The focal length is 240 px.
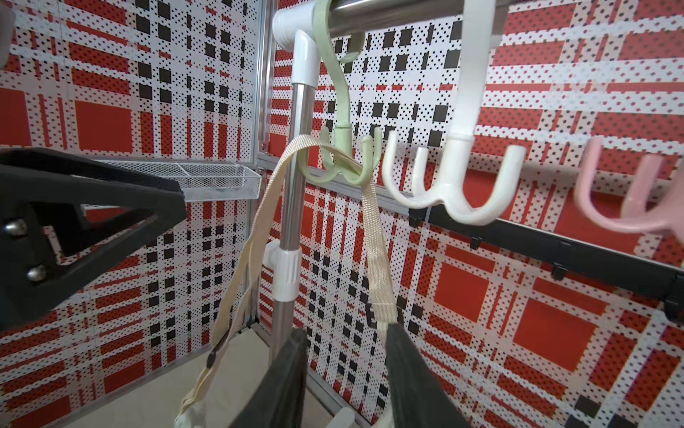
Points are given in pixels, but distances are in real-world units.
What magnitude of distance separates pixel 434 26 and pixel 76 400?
2.984ft

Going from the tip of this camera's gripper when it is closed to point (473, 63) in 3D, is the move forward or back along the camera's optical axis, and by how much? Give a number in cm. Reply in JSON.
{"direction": "forward", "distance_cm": 2.8}

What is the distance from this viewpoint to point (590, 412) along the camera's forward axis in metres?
0.30

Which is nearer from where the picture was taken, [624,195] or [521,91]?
[624,195]

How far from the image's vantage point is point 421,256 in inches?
16.24

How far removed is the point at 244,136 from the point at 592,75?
62.8 cm

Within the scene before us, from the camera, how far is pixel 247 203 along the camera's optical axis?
0.66 metres

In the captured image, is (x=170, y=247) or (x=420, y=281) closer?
(x=420, y=281)

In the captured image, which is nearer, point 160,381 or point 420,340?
point 420,340

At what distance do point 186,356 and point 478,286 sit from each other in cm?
72.4

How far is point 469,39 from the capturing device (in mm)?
118

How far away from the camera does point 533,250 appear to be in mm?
279

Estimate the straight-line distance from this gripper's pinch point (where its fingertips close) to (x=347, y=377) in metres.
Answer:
0.56

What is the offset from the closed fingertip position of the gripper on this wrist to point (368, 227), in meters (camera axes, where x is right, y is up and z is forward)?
(0.022, 0.036, 0.127)

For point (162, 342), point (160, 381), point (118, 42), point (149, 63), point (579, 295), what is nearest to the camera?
point (579, 295)

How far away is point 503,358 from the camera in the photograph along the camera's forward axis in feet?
1.17

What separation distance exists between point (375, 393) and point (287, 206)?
19.27 inches

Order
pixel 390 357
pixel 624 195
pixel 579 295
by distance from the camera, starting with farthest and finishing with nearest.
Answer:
pixel 579 295 > pixel 624 195 > pixel 390 357

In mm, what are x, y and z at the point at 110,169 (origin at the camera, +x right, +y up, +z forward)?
(-167, 27, 170)

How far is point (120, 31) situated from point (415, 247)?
0.60 m

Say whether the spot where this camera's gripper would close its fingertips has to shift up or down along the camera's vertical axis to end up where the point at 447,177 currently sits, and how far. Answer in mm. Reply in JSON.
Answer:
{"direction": "up", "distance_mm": 69}

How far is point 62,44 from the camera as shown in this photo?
35.5 centimetres

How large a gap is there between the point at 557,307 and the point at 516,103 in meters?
0.25

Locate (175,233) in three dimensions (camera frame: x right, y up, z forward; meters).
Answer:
(-0.382, -0.047, 0.539)

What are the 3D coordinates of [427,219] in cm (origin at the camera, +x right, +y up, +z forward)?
(12.4, -1.3, 35.7)

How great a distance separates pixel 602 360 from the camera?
28.8 centimetres

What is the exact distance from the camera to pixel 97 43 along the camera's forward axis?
380 millimetres
